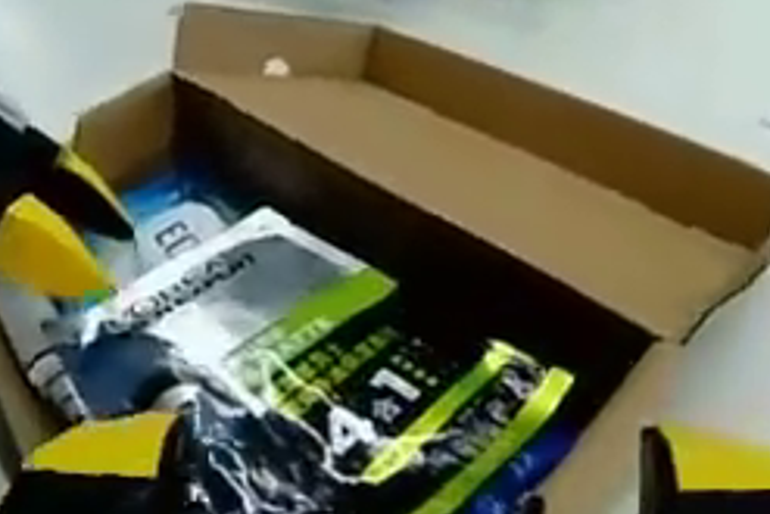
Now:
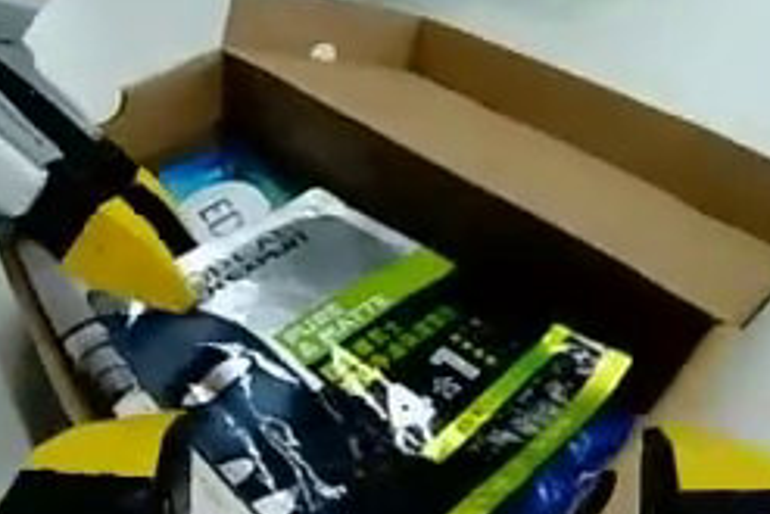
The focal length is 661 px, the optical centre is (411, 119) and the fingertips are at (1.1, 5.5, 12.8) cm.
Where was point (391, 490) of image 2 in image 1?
out of view
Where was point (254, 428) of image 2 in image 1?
[200, 453]
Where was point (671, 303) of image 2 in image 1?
[610, 320]
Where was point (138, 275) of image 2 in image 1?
[56, 274]
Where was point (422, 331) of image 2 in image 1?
[363, 353]
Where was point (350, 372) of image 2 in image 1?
[291, 397]
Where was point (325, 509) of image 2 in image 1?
out of view
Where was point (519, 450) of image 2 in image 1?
[457, 471]
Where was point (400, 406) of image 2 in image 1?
[340, 430]
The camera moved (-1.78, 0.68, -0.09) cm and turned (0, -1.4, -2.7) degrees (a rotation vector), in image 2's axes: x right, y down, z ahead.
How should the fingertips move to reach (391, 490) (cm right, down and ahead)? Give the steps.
In image 1: out of view, so can't triangulate
Depth: about 15.5 cm
Right of the camera: about -0.5 cm
Down from the camera: about 9.8 cm
Offset = (right, down, depth) - fingertips = (-0.5, 9.8, 15.5) - (1.1, 5.5, 12.8) = (-1.6, 4.3, 2.7) cm
Would the fingertips close on that exact spot? no
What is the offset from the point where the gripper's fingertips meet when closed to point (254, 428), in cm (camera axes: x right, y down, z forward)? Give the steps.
In image 1: (200, 453)
Lens distortion: too large to triangulate
Depth: about 17.2 cm
Right of the camera: about -4.5 cm
Down from the camera: about 8.9 cm
Offset = (right, down, depth) - fingertips = (-4.5, 8.9, 17.2) - (1.1, 5.5, 12.8) = (-5.6, 3.4, 4.4) cm
Would the fingertips close on that exact spot? no
